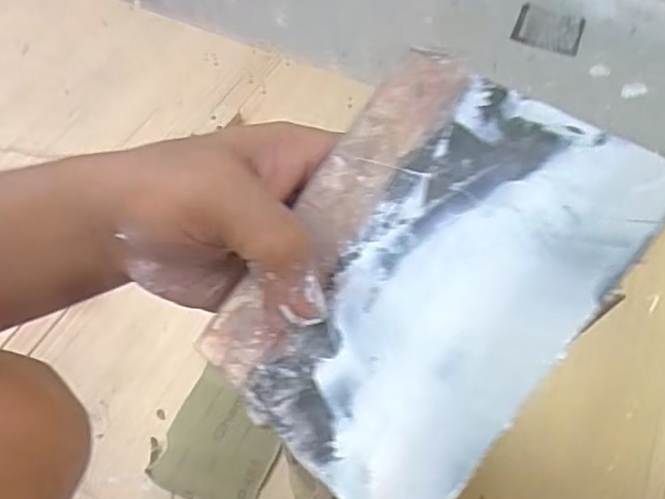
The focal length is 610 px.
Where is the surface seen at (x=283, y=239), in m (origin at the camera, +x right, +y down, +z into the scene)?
(-0.015, -0.003, 0.185)

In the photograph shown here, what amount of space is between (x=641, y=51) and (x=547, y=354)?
44.16 inches

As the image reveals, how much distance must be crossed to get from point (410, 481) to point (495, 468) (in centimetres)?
45.2

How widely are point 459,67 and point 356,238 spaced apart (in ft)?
0.213

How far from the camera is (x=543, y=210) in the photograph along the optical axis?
0.185m

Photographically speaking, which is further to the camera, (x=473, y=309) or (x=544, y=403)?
(x=544, y=403)

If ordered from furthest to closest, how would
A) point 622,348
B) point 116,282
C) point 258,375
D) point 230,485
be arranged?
point 622,348
point 230,485
point 116,282
point 258,375

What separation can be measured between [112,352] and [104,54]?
1.759 feet

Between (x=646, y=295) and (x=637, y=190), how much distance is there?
61.0cm

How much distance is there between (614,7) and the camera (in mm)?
1130

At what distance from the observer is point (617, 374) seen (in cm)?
64.9

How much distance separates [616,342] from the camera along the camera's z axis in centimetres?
66.6

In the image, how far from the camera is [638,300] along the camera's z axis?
2.306 ft

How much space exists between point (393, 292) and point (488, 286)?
30 mm

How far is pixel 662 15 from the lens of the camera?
3.766 ft

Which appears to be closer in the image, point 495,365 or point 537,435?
point 495,365

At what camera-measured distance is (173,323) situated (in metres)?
0.653

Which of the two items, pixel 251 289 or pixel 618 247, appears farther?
pixel 251 289

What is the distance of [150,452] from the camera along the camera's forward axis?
2.027 ft

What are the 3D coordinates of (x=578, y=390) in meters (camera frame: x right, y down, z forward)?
(0.258, 0.148, 0.626)

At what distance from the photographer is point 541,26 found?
1.137 metres

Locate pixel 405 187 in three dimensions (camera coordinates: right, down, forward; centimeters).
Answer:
(2.4, -2.0, 20.1)

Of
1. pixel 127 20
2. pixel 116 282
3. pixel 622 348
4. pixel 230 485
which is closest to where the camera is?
pixel 116 282
